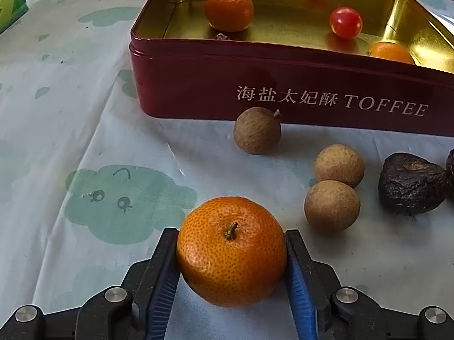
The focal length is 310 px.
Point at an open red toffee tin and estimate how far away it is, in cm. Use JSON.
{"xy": [308, 99], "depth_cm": 16.3}
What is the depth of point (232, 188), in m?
0.148
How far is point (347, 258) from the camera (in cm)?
12.6
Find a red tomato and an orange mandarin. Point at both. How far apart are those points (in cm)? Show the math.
Red tomato: pixel (346, 22), depth: about 23.7 cm
Orange mandarin: pixel (231, 252), depth: about 9.4 cm
Offset in the image plane: about 18.0 cm
Depth offset = 23.7 - 9.4 = 14.3 cm
Total distance = sqrt(offset in the image plane^2 + depth offset^2) = sqrt(18.0^2 + 14.3^2) = 23.0 cm
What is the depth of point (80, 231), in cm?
12.8
